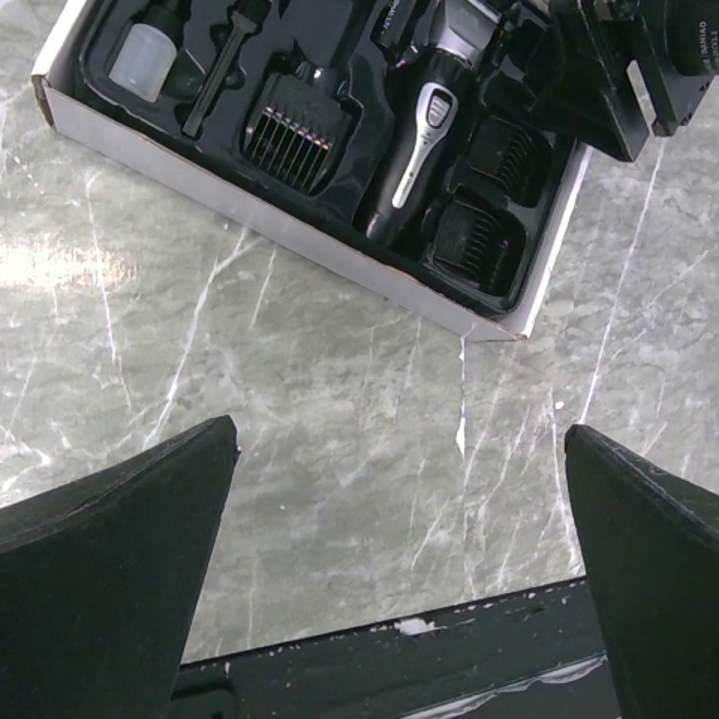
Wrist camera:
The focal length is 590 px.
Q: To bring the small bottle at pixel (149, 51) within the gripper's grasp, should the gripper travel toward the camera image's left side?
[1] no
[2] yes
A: [2]
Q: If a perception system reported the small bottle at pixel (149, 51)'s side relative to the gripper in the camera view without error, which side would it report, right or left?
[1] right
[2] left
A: [2]
